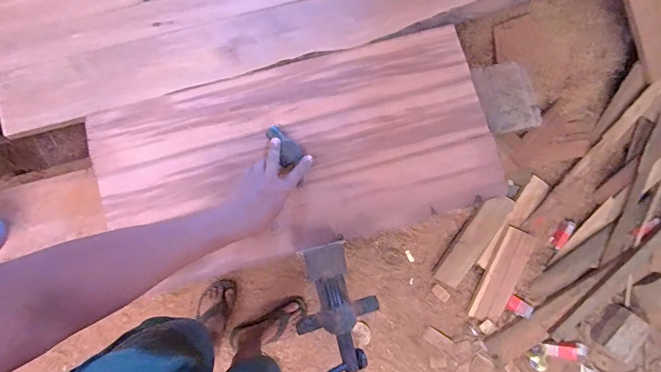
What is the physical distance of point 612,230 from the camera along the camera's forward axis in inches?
58.19

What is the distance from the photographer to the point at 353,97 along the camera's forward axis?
67.2 centimetres

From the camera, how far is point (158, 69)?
0.67m

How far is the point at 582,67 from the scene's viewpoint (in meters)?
1.32

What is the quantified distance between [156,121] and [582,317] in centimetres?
163.9

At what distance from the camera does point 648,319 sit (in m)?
1.57

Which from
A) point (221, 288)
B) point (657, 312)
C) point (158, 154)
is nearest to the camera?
point (158, 154)

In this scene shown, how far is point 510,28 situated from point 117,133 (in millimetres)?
1117

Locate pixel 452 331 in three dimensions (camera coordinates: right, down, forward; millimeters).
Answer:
(464, 553, 1465)

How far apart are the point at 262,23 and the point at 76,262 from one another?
20.09 inches

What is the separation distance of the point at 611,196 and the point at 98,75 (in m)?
1.70

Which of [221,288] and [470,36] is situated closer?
[470,36]

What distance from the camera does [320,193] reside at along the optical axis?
64.3 centimetres

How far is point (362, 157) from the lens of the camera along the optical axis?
0.66 metres

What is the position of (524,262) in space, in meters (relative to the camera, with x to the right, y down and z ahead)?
(0.730, 0.287, 1.447)

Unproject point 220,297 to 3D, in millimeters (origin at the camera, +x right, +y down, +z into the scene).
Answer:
(-396, 404, 1393)

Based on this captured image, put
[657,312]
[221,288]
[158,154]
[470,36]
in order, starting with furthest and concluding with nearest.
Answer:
[657,312], [221,288], [470,36], [158,154]

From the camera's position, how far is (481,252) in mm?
1440

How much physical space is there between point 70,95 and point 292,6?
41.8cm

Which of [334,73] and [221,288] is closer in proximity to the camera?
[334,73]

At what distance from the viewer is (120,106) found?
0.66 meters

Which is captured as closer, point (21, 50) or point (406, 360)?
point (21, 50)

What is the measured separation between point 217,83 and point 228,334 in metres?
1.03
